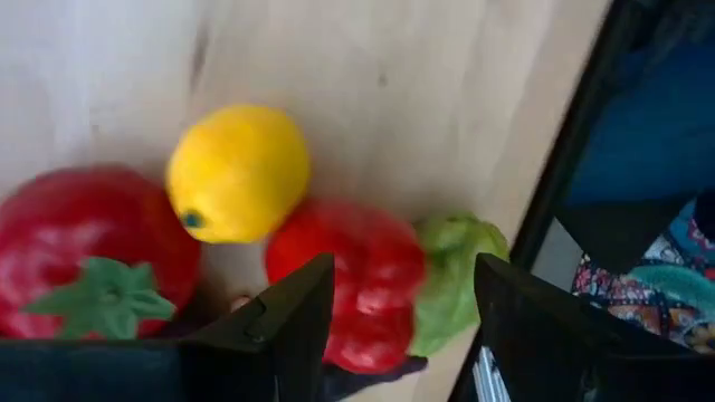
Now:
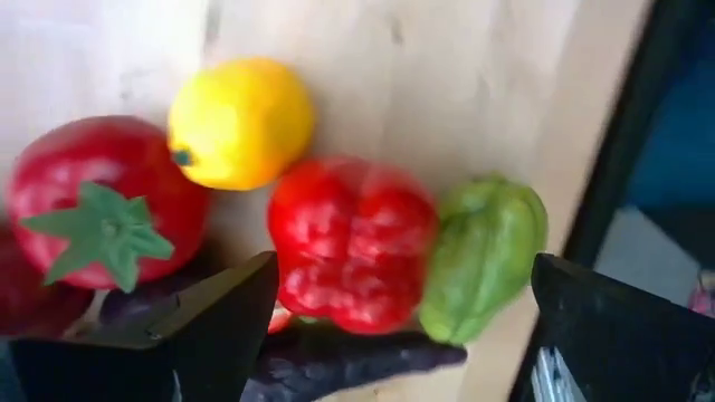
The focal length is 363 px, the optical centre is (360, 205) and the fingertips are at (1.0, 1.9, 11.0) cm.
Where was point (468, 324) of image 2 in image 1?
[436, 342]
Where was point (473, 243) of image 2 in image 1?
[450, 278]
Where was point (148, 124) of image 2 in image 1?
[138, 174]
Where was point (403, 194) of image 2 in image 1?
[401, 245]
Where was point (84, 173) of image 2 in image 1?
[77, 239]
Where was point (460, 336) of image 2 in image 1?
[426, 352]
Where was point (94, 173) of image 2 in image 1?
[89, 239]
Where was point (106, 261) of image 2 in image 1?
[104, 329]
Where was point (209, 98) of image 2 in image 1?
[215, 156]
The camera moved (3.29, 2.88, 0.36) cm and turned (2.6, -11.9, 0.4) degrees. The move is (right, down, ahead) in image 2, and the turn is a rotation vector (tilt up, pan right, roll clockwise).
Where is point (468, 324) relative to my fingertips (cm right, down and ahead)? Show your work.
Match in image 1: (436, 342)
Lens distortion: small
With the camera's turn undone = (436, 342) rotated by (-2.6, 11.9, -0.4) degrees = (523, 371)
Shift in x = 523 - 468 = 55 px
Pixels from centre = 523 - 360 = 163 px
Depth = (focal length * move right - pixels from centre * move ahead) / shift = (363 * 3.29 - 163 * 0.36) / 55 = (1194.27 - 58.68) / 55 = 1135.59 / 55 = 20.6 cm
Right of the camera = (x - centre x) * depth / focal length = (468 - 360) * 20.6 / 363 = 6.1 cm
Down from the camera = (y - centre y) * depth / focal length = (324 - 205) * 20.6 / 363 = 6.8 cm
From the fingertips = (right, down, depth) - fingertips = (6.1, 6.8, 20.6) - (1.0, 1.9, 11.0) = (5.1, 4.9, 9.6) cm
Would closing now pinch that exact spot? no
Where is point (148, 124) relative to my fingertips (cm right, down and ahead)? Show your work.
Match in image 1: (138, 174)
Lens distortion: small
With the camera's turn undone = (138, 174) rotated by (-2.6, 11.9, -0.4) degrees = (231, 194)
Shift in x = 231 - 148 = 83 px
Pixels from centre = 231 - 360 = -129 px
Depth = (focal length * move right - pixels from centre * move ahead) / shift = (363 * 3.29 - (-129) * 0.36) / 83 = (1194.27 - (-46.44)) / 83 = 1240.71 / 83 = 14.9 cm
Right of the camera = (x - centre x) * depth / focal length = (148 - 360) * 14.9 / 363 = -8.7 cm
Down from the camera = (y - centre y) * depth / focal length = (124 - 205) * 14.9 / 363 = -3.3 cm
From the fingertips = (right, down, depth) - fingertips = (-8.7, -3.3, 14.9) - (1.0, 1.9, 11.0) = (-9.7, -5.2, 3.9) cm
Would closing now pinch that exact spot? no
